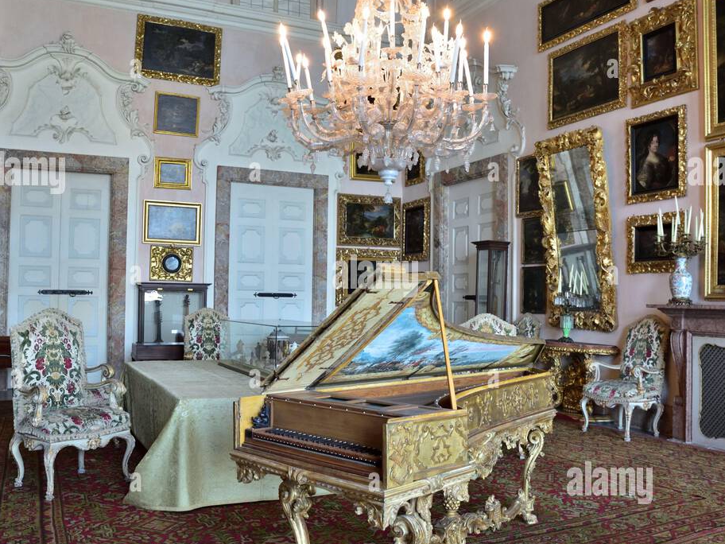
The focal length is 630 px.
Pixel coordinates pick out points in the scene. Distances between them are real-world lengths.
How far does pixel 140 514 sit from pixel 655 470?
12.1ft

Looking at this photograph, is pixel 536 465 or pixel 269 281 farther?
pixel 269 281

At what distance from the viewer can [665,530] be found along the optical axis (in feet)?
11.0

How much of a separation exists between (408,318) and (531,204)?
608 centimetres

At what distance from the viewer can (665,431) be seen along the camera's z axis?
604 centimetres

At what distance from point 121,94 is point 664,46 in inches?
283

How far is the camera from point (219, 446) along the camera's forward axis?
3779 mm

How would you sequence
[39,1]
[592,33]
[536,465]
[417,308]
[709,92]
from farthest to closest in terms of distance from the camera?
1. [39,1]
2. [592,33]
3. [709,92]
4. [536,465]
5. [417,308]

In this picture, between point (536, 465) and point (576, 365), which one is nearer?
point (536, 465)

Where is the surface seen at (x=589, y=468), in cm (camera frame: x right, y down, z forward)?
(173, 149, 468)

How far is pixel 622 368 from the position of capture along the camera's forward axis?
6.30 metres

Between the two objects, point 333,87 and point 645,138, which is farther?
point 645,138

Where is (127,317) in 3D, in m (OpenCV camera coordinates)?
(-3.41, 0.68, 9.21)

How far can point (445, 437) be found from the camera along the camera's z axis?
222 cm

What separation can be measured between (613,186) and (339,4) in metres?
5.94

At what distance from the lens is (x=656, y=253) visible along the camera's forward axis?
20.8ft

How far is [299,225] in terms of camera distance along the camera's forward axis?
10.5 m

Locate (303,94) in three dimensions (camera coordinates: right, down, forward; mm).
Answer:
(-499, -1493, 5461)

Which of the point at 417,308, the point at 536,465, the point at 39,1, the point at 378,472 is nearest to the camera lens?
the point at 378,472

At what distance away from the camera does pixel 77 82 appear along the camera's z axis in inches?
364

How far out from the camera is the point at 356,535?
327 centimetres

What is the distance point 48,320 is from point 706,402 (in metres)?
5.54

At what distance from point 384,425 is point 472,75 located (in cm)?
789
